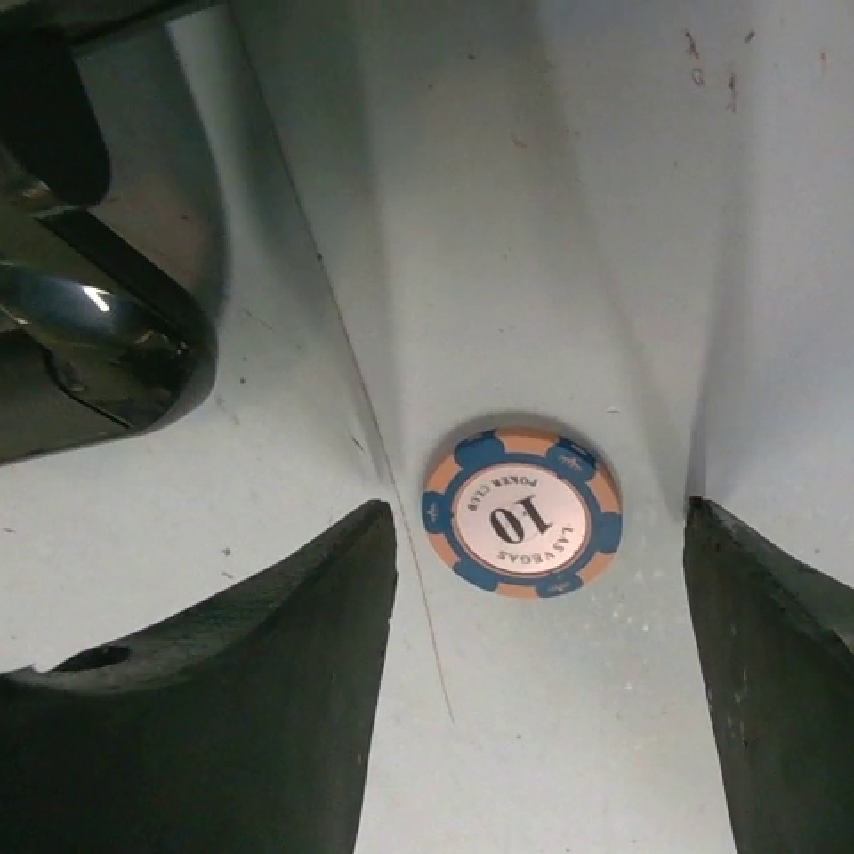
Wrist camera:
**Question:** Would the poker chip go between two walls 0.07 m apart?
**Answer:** Yes.

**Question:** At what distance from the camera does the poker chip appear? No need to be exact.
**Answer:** Approx. 0.15 m.

